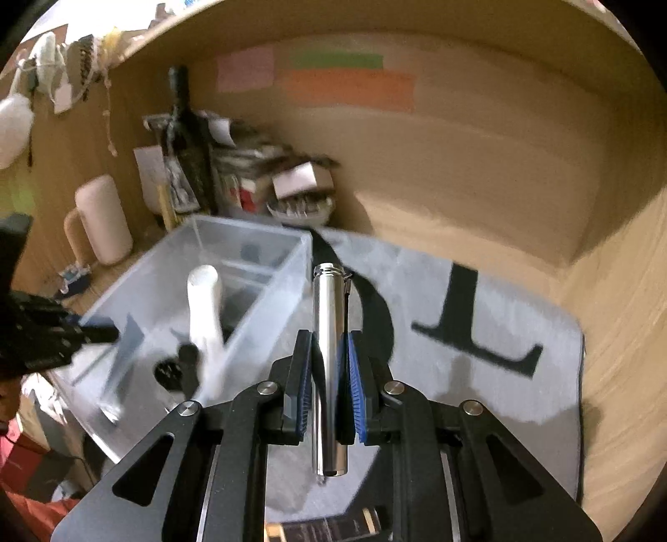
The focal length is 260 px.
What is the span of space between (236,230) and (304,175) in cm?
14.4

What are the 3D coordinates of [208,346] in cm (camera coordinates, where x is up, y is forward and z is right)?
(-6.2, 20.7, -10.6)

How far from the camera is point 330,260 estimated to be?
351mm

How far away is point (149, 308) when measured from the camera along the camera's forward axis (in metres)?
0.24

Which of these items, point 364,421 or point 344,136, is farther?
point 344,136

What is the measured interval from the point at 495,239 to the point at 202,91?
25.38 inches

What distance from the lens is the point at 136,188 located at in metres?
0.39

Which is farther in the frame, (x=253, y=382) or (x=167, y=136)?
(x=167, y=136)

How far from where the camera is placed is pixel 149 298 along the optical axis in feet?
0.79

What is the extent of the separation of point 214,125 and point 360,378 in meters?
0.39

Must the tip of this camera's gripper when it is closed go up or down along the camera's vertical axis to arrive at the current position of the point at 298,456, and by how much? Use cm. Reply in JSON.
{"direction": "down", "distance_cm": 10.2}

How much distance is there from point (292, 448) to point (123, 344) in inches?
8.12

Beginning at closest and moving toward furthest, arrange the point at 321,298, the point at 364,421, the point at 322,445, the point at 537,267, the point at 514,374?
the point at 364,421, the point at 322,445, the point at 321,298, the point at 514,374, the point at 537,267

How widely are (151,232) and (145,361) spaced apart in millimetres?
331

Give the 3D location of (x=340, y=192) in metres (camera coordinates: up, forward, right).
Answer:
(0.145, 0.428, 0.023)

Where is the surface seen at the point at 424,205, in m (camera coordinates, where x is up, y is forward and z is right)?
(0.112, 0.374, 0.152)

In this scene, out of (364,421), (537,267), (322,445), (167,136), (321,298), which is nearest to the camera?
(364,421)

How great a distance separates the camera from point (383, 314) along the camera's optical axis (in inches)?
11.04

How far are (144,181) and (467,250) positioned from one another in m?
0.61

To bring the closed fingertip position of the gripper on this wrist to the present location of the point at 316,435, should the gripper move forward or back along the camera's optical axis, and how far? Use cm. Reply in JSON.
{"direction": "back", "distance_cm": 3.5}

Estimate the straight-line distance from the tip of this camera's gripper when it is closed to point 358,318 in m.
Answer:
0.15

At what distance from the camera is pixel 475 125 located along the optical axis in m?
0.27

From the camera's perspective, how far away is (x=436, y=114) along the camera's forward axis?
283 millimetres

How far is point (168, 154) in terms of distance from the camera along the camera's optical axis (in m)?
0.29

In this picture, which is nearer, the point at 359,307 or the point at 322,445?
the point at 322,445

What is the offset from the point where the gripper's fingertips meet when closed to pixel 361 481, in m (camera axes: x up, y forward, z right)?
(-0.117, 0.018, 0.025)

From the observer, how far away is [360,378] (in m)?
0.09
